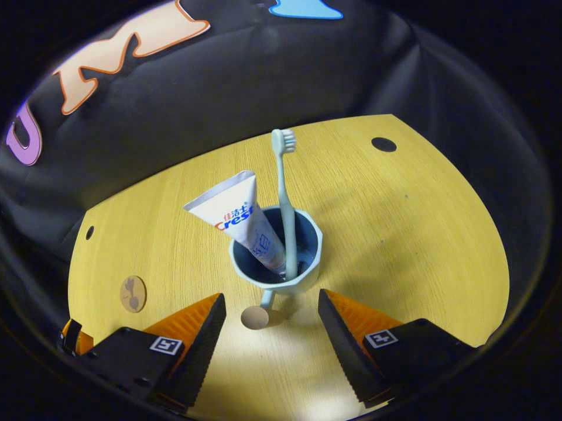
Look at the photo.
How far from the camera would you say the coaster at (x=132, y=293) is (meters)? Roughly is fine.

0.22 m

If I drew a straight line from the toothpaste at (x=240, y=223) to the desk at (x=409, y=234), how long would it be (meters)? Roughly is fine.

0.24 m

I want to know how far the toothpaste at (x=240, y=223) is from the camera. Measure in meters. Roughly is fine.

0.11 m

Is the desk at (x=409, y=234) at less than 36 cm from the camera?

Yes

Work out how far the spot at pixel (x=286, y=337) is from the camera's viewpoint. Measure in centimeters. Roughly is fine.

17 cm

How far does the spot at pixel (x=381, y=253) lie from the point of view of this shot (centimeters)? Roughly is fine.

21 cm

